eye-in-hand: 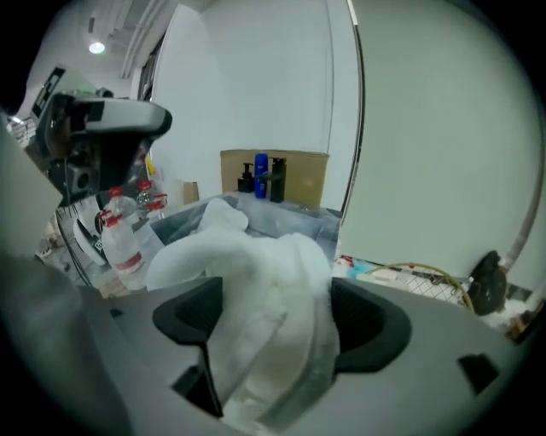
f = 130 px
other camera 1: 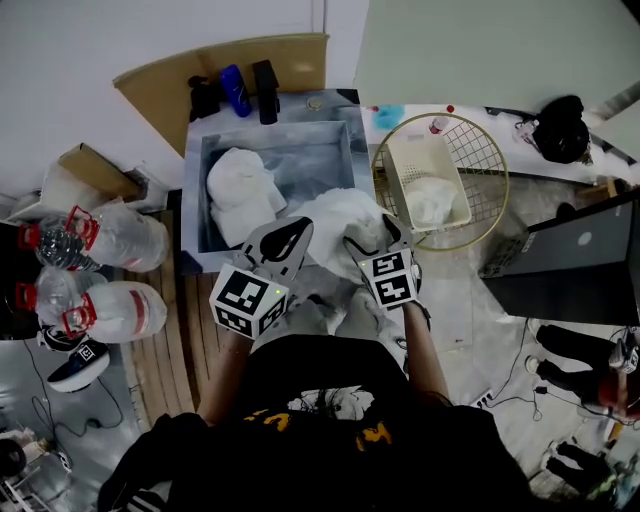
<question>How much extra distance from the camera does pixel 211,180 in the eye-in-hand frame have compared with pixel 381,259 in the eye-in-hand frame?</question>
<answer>Approximately 0.249 meters</answer>
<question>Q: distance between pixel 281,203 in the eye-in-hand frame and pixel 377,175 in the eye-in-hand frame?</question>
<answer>Approximately 0.470 meters</answer>
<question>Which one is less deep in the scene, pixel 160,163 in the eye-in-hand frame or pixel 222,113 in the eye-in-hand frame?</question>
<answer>Pixel 222,113 in the eye-in-hand frame</answer>
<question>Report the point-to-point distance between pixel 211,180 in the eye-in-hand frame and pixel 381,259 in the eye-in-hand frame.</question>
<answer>Approximately 1.188 meters</answer>
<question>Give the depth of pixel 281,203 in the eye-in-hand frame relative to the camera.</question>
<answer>Approximately 0.489 meters</answer>
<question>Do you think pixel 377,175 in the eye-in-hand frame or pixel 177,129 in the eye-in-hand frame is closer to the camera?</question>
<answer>Pixel 377,175 in the eye-in-hand frame</answer>
